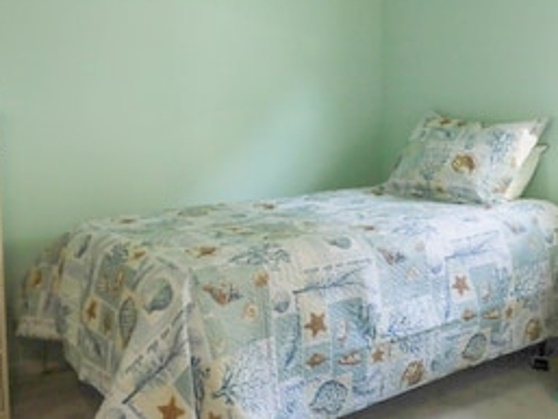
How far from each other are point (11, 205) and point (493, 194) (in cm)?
201

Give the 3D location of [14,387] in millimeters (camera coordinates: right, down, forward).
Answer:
(-1075, 712, 2649)

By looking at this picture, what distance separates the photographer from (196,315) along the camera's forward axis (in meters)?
1.73

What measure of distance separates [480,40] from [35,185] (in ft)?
7.20

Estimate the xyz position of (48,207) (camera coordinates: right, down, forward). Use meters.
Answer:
(-0.98, -0.01, 2.71)

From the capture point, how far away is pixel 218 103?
312 centimetres

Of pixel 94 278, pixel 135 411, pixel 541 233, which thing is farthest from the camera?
pixel 541 233

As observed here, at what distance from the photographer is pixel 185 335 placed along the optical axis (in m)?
1.69

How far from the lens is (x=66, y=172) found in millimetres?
2730

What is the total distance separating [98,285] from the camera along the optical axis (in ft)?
6.88

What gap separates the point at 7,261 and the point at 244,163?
3.93 feet

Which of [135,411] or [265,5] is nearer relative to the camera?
[135,411]

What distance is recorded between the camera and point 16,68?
256 centimetres

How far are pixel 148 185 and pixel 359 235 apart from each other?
46.3 inches

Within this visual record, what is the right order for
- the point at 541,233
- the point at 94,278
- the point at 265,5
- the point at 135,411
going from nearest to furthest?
the point at 135,411 → the point at 94,278 → the point at 541,233 → the point at 265,5

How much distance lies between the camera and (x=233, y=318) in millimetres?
1794

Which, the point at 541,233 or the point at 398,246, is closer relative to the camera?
the point at 398,246

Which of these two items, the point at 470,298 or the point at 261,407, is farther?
the point at 470,298

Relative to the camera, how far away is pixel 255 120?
10.7 ft

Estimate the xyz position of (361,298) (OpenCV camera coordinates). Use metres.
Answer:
(0.26, 0.28, 2.07)

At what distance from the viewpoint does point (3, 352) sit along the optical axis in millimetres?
2286

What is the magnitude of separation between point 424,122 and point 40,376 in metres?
2.15

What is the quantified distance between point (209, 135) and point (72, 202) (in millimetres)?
730
